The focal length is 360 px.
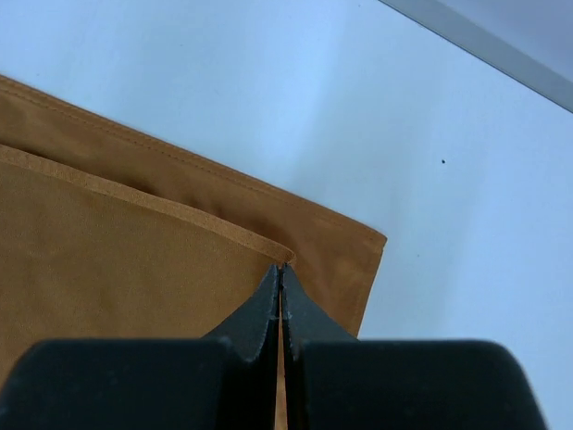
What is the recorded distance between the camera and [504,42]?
0.269 meters

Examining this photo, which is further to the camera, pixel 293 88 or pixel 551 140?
pixel 551 140

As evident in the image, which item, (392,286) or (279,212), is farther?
(392,286)

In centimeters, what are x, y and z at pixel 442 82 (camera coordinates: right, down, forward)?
(10.8, -9.1, 24.8)

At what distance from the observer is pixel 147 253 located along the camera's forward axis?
0.635ft

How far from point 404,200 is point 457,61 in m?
0.107

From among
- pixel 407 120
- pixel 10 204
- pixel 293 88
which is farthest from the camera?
pixel 407 120

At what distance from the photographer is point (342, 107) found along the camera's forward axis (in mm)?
227

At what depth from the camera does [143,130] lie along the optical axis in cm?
19.2

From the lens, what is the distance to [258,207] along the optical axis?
0.209 metres

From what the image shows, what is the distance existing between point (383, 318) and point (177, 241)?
13.9 cm

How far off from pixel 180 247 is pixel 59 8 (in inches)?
5.41

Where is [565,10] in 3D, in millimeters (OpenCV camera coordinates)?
(184, -135, 239)

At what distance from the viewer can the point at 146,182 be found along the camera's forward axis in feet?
0.629

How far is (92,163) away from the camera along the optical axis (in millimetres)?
184

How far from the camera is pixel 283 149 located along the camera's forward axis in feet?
0.707

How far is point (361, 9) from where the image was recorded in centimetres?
23.0

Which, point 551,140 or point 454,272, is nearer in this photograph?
point 454,272

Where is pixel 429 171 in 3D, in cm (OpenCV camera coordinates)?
(9.6, -2.9, 24.5)

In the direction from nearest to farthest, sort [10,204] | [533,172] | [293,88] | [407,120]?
[10,204]
[293,88]
[407,120]
[533,172]

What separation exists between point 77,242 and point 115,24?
0.116 meters

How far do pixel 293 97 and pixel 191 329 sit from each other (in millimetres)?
146

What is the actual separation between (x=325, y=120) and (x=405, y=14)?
9.9 centimetres
